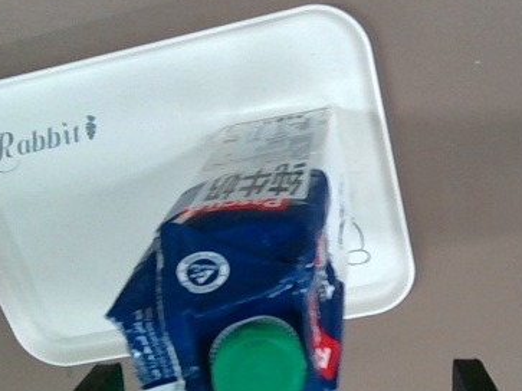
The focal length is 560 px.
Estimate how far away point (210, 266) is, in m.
0.199
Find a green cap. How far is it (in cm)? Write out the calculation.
Location: (256, 362)
Endpoints: (213, 388), (305, 365)
Apparent size = √((305 - 213)² + (388 - 365)²) = 95 px
Physical size ≈ 3.1 cm
Depth = focal length × physical size / apparent size = 560 × 3.1 / 95 = 18.3 cm
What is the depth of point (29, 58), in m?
0.360
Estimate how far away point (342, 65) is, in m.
0.349
